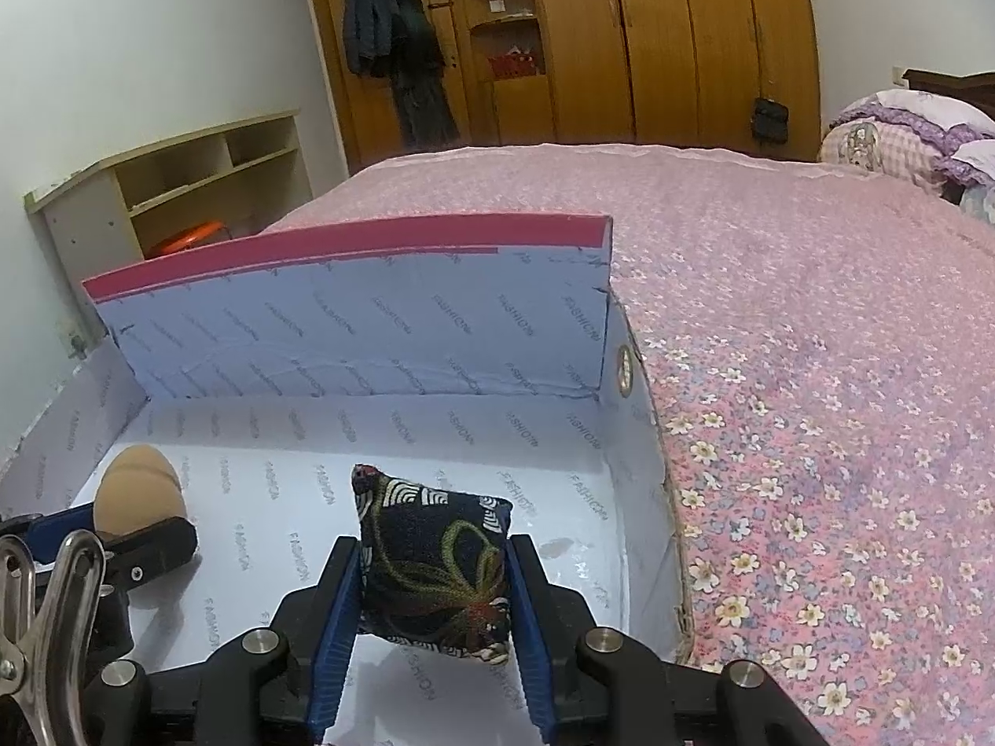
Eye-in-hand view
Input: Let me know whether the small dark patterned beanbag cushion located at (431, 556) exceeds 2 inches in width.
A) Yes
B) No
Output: B) No
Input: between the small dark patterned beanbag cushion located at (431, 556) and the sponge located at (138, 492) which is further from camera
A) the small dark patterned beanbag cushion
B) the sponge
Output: B) the sponge
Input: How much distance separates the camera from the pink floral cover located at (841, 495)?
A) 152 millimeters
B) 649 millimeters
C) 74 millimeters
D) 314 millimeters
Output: A) 152 millimeters
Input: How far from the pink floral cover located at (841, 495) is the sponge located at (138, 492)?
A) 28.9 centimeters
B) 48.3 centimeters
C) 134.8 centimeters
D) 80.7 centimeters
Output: A) 28.9 centimeters
